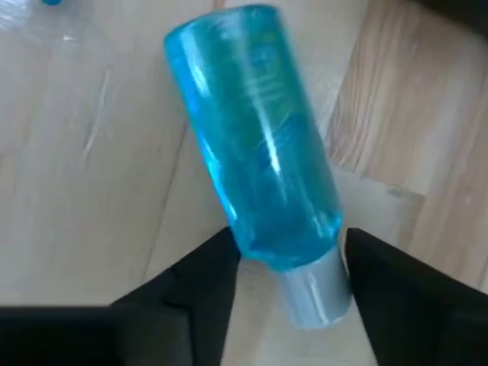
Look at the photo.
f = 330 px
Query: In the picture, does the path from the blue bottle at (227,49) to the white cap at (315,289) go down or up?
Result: down
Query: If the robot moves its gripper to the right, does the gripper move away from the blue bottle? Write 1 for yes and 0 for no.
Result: 1
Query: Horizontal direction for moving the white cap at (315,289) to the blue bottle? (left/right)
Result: left
